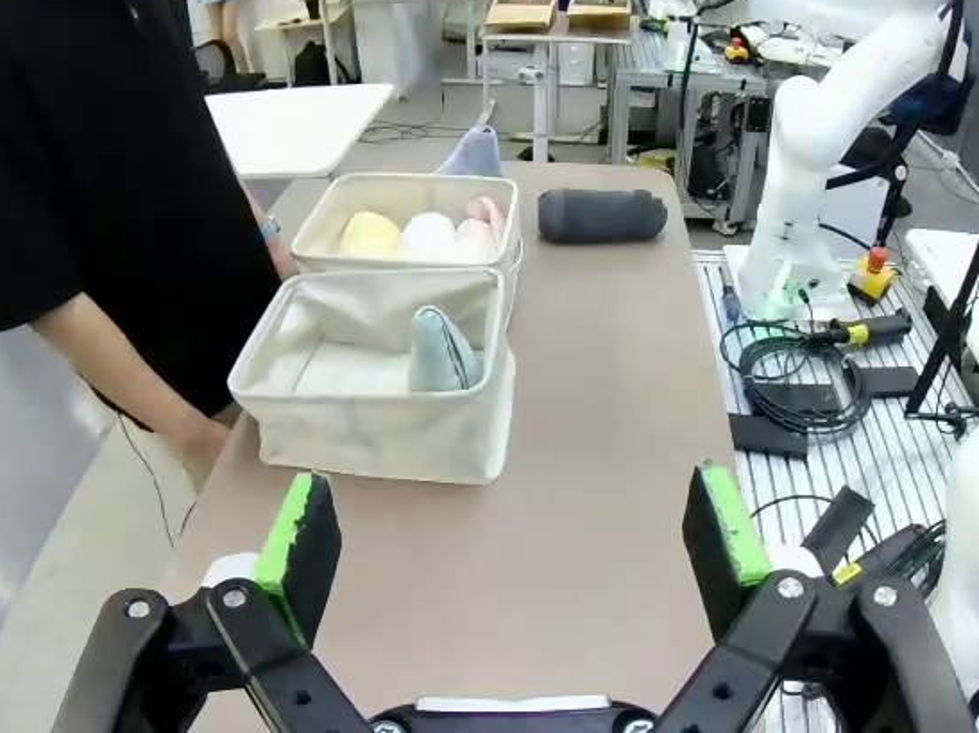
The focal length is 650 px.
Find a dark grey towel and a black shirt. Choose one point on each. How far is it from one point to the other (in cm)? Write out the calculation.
Dark grey towel: at (571, 215), depth ≈ 101.0 cm
Black shirt: at (90, 179), depth ≈ 60.5 cm
Offset across the image ≈ 56.5 cm
Depth offset = 101.0 - 60.5 = 40.5 cm
Distance = √(offset across the image² + depth offset²) = √(56.5² + 40.5²) = 69.5 cm
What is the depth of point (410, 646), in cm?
53.5
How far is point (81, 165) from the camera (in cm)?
58.9
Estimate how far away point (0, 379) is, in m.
2.076
